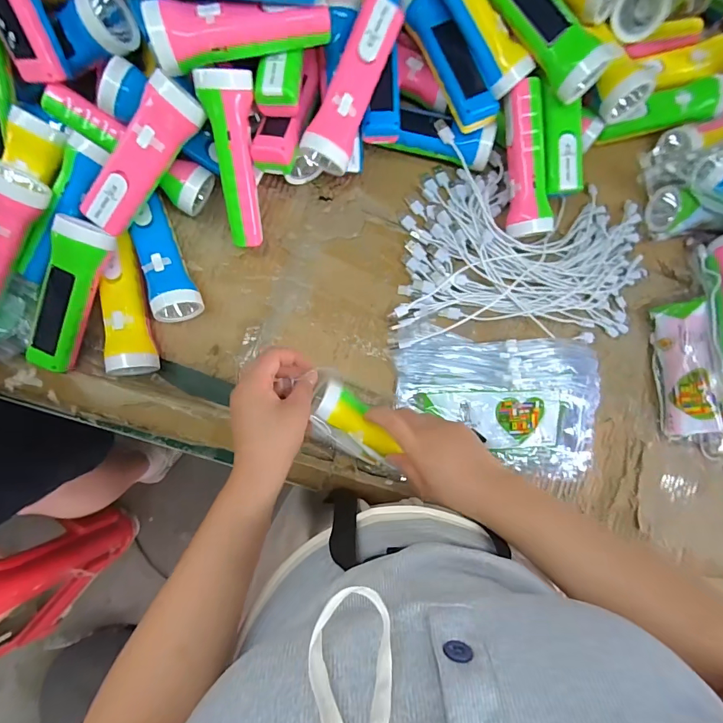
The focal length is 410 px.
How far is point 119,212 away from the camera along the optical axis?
0.441 meters

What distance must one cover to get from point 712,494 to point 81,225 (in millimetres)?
820

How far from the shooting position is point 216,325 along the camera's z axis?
0.498m

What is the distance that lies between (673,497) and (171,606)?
59.3 cm

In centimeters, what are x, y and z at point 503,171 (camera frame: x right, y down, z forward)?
(17.8, -23.4, 51.9)

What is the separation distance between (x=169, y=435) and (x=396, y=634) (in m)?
0.393

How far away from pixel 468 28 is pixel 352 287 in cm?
29.3

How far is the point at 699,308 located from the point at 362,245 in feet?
1.381

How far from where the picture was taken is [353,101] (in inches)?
17.19

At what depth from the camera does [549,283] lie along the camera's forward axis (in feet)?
1.634

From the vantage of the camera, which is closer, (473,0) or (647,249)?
(473,0)

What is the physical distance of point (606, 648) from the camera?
169 mm

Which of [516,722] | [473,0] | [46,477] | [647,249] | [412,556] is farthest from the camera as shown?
[46,477]

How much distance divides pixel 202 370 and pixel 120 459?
70.1 centimetres

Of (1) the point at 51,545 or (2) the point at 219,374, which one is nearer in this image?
(2) the point at 219,374

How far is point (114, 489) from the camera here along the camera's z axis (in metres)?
1.006

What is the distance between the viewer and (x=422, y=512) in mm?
361

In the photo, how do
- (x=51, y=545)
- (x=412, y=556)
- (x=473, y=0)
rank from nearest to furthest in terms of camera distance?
(x=412, y=556) < (x=473, y=0) < (x=51, y=545)

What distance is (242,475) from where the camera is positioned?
0.326m

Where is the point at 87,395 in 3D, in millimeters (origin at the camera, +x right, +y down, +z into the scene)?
(-306, 41, 466)

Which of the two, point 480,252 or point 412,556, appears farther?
point 480,252

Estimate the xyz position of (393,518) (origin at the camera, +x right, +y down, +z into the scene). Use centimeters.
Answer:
(2.9, 14.1, 35.5)

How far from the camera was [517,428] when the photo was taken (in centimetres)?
49.0
